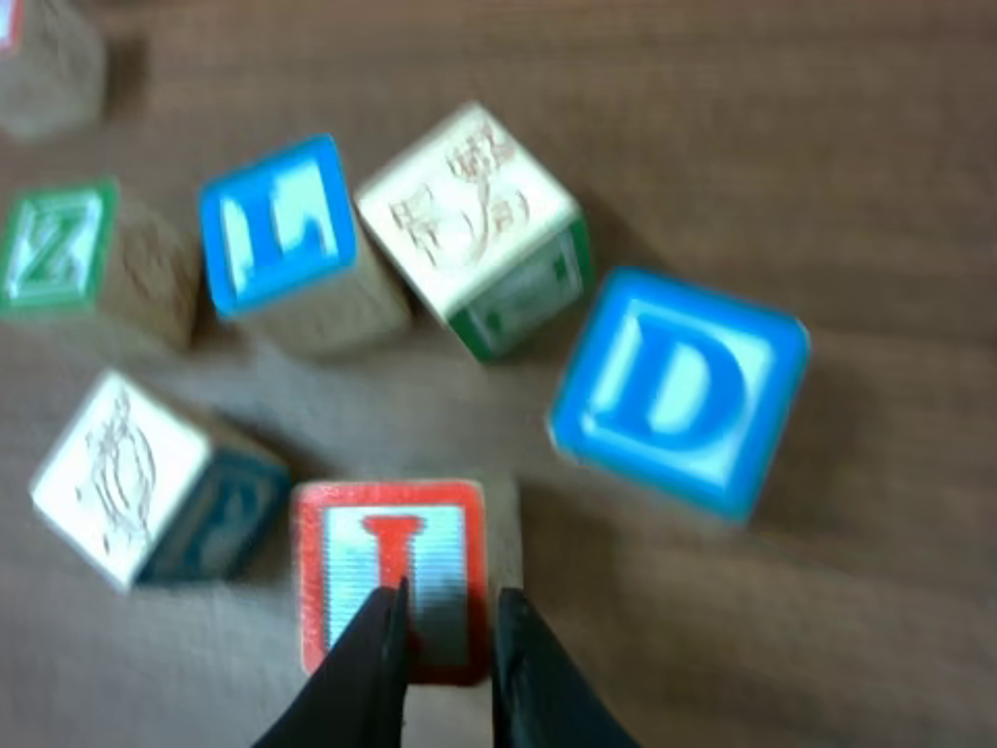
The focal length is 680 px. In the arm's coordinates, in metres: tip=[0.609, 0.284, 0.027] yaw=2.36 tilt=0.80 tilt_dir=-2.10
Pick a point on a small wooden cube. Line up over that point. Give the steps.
Small wooden cube: pixel (15, 59)
Spot straight below the gripper: (449, 619)
Offset right in the image ≈ -0.123 m
Offset up in the image ≈ 0.136 m
Image right, in the arm's axes = (cos(yaw), sin(yaw)) = (cos(2.36), sin(2.36)) = (-0.710, 0.704)
Image up, in the arm's axes = (-sin(yaw), cos(yaw)) = (-0.704, -0.710)
Move = offset right * image right + offset up * image up = -0.123 * (-0.710, 0.704) + 0.136 * (-0.704, -0.710) = (-0.008, -0.183) m
Goal = tip + move = (0.609, 0.284) + (-0.008, -0.183) = (0.601, 0.101) m
Distance to move = sqrt((-0.008)^2 + (-0.183)^2) = 0.183 m
Lined up to begin with (within 0.02 m)? 0.183 >= 0.02, so no
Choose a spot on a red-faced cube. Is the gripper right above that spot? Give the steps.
Red-faced cube: pixel (426, 530)
Spot straight below the gripper: (449, 619)
Offset right in the image ≈ -0.001 m
Offset up in the image ≈ 0.011 m
Image right, in the arm's axes = (cos(yaw), sin(yaw)) = (cos(2.36), sin(2.36)) = (-0.710, 0.704)
Image up, in the arm's axes = (-sin(yaw), cos(yaw)) = (-0.704, -0.710)
Move = offset right * image right + offset up * image up = -0.001 * (-0.710, 0.704) + 0.011 * (-0.704, -0.710) = (-0.007, -0.009) m
Goal = tip + move = (0.609, 0.284) + (-0.007, -0.009) = (0.602, 0.275) m
Distance to move = sqrt((-0.007)^2 + (-0.009)^2) = 0.011 m
Lined up (within 0.02 m)? 0.011 < 0.02, so yes
